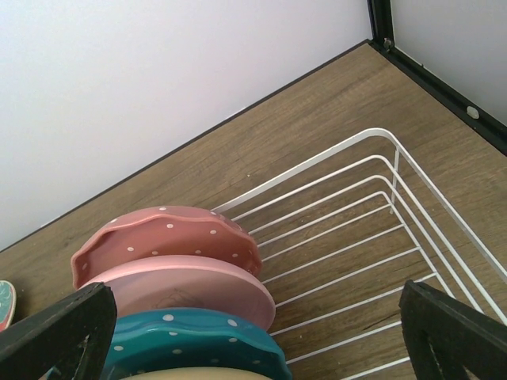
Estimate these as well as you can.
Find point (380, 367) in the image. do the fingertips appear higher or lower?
higher
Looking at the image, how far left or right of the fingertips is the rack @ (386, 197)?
right: 6.4 inches
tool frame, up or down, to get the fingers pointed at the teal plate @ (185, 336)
down
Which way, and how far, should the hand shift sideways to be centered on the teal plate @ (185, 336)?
left: 1.9 inches
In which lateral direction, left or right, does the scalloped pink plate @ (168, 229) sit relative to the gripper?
left
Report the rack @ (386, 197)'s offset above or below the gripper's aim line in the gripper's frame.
down: 4.0 inches
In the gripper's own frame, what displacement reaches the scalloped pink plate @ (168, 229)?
left: 3.3 inches, down: 3.5 inches and forward: 7.0 inches
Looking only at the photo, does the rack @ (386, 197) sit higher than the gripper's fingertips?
yes
